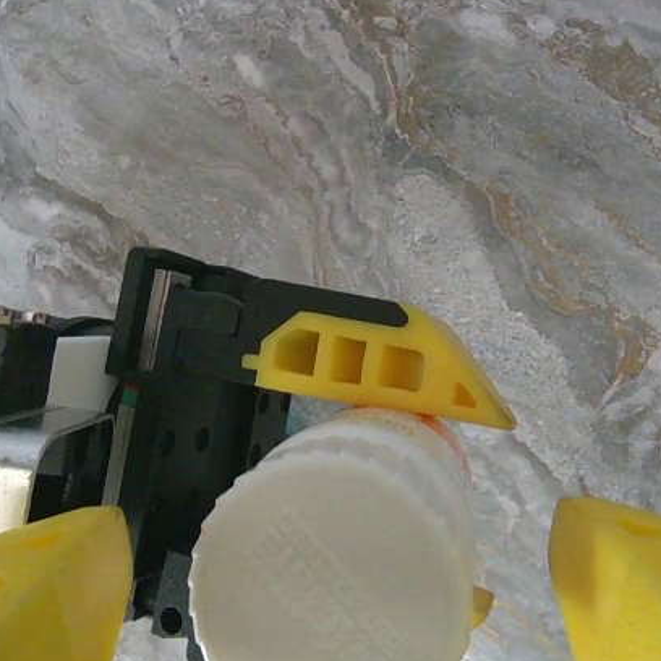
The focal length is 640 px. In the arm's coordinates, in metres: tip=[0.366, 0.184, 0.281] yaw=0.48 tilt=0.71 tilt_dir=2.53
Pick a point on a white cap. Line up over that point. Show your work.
White cap: at (332, 567)
Where the gripper would land: (339, 531)
Offset right in the picture: about 0.001 m
Offset up in the picture: about -0.004 m
Picture right, in the arm's axes = (cos(yaw), sin(yaw)) = (cos(0.48), sin(0.48)) = (0.887, 0.462)
Picture up, in the arm's axes = (-sin(yaw), cos(yaw)) = (-0.462, 0.887)
Move = offset right * picture right + offset up * picture up = 0.001 * (0.887, 0.462) + (-0.004) * (-0.462, 0.887) = (0.003, -0.003) m
Goal = tip + move = (0.366, 0.184) + (0.003, -0.003) = (0.369, 0.181) m
Distance to move = sqrt(0.003^2 + (-0.003)^2) = 0.004 m
Lined up before the move (within 0.02 m)? 0.004 < 0.02, so yes
